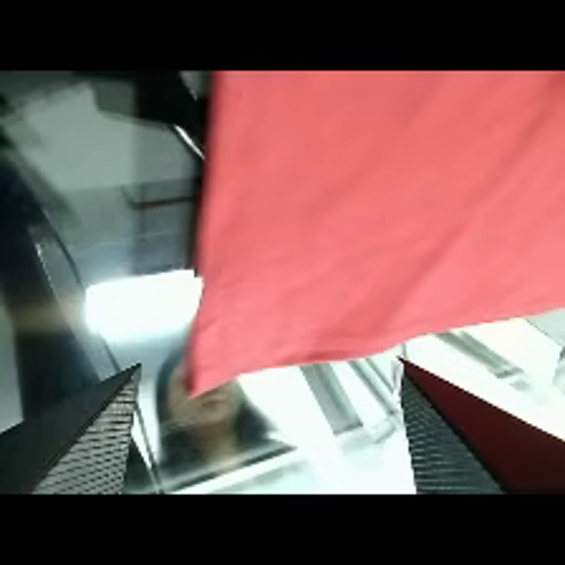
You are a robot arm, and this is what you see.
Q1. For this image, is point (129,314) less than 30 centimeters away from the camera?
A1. yes

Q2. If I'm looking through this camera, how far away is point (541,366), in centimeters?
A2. 47.5 centimeters

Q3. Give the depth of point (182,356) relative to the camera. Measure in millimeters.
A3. 288 millimeters

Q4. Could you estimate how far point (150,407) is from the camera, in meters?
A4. 0.301 meters

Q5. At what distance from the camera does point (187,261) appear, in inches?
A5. 9.9 inches

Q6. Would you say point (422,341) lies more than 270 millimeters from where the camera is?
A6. yes

